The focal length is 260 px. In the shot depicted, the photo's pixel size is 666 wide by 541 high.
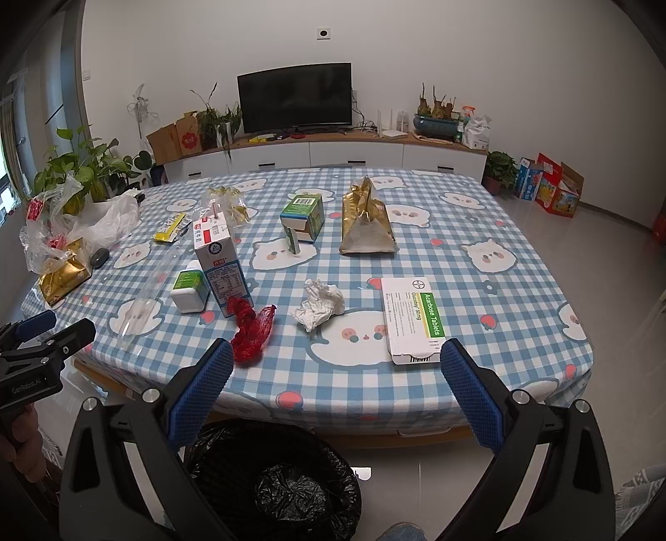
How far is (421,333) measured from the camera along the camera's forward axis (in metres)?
0.25

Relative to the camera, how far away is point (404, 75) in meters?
1.25

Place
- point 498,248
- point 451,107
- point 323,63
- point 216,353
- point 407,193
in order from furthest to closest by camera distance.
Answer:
point 451,107
point 323,63
point 407,193
point 498,248
point 216,353

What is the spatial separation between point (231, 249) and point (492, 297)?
33.3cm

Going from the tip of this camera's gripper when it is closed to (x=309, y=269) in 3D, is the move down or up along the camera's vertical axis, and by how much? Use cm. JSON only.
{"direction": "up", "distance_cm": 3.9}

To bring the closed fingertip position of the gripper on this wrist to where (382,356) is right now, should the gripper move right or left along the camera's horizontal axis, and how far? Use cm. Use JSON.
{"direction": "right", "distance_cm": 4.4}

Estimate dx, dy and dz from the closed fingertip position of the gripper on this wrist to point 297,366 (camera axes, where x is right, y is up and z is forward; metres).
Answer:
(-0.045, -0.062, 0.121)

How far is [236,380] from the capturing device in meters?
0.23

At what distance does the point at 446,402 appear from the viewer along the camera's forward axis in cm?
21.3

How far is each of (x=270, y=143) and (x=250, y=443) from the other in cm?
152.7

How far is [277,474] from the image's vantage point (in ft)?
1.55

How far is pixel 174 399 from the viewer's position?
2.44 inches

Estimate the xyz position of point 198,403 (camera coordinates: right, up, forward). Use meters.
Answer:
(-0.049, -0.046, 0.071)

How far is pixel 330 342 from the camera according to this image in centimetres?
27.2

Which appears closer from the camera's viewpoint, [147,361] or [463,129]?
[147,361]

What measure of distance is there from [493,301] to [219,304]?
352 millimetres

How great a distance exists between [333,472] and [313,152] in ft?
5.06

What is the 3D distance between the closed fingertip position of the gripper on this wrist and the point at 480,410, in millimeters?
78

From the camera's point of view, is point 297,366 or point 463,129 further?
point 463,129

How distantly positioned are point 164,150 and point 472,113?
2132 mm

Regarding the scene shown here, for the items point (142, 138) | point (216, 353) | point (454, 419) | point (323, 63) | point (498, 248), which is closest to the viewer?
point (216, 353)

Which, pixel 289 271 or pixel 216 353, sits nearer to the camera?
pixel 216 353

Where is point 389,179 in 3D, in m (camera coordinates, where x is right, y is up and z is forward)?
(0.124, 0.228, 0.602)

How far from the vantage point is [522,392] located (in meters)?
0.06

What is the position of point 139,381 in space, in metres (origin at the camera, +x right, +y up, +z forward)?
(-0.272, -0.150, 0.245)

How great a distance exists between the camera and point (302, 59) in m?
1.20

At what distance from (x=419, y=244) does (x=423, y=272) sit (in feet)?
0.22
